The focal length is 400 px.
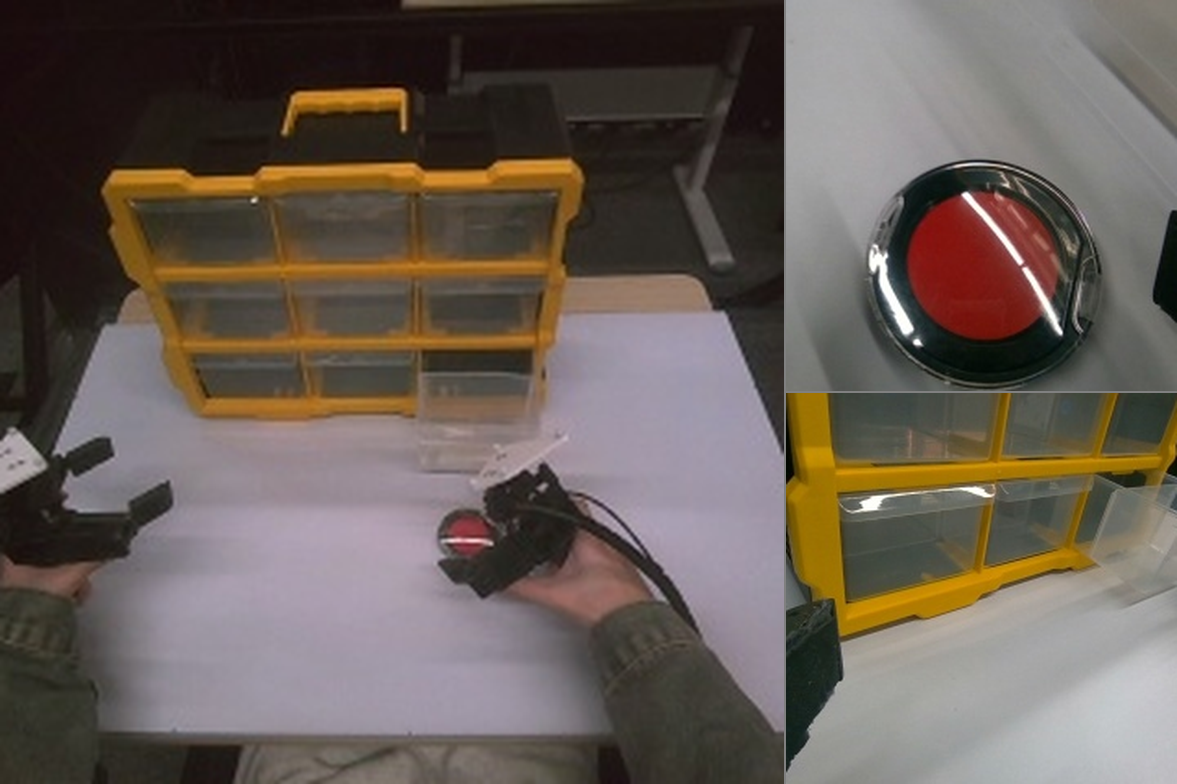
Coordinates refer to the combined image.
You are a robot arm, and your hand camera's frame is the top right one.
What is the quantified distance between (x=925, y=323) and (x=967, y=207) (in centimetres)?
3.5

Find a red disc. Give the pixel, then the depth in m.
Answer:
[984, 273], 0.112 m

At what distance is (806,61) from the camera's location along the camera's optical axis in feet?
0.471

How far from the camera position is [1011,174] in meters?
0.123

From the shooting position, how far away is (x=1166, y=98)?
0.144 meters

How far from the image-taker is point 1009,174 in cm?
12.3

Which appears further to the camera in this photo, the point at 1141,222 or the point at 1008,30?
the point at 1008,30

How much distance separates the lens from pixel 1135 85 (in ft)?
0.480

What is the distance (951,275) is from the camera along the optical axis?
0.111 m

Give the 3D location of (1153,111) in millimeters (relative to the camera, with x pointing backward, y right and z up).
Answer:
(-142, 56, 28)

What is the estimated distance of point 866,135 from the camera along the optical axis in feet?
0.432

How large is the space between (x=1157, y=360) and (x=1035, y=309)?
0.033 m

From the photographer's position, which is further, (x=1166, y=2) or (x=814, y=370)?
(x=1166, y=2)

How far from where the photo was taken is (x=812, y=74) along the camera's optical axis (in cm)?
14.1

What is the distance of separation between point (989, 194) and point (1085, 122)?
0.143ft

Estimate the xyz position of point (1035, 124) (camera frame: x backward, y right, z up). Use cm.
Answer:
(-13.7, 1.7, 2.4)

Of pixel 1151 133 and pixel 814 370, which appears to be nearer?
pixel 814 370

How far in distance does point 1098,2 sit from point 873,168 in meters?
0.110
